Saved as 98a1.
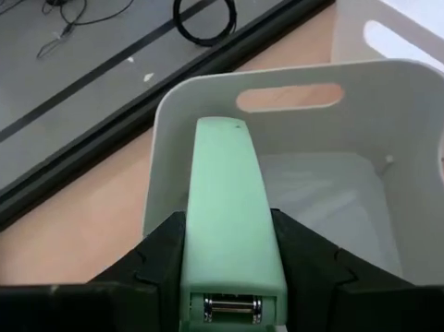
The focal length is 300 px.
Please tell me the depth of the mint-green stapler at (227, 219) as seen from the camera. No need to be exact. around 93 mm
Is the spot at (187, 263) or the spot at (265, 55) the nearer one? the spot at (187, 263)
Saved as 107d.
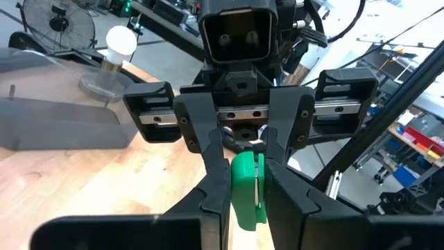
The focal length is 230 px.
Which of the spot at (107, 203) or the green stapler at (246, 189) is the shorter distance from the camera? the green stapler at (246, 189)
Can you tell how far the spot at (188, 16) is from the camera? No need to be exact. around 888 mm
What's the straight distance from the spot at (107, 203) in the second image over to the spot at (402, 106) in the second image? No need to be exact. around 617 mm
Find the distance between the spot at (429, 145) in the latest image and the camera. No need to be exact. around 3304 mm
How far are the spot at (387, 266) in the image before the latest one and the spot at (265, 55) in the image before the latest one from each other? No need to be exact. around 185 mm
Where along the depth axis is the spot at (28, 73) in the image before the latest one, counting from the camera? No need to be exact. around 1540 mm
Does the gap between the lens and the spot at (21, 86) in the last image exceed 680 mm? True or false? false
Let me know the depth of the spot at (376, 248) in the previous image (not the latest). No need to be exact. around 187 mm
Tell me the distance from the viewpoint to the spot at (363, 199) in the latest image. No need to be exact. around 3033 mm
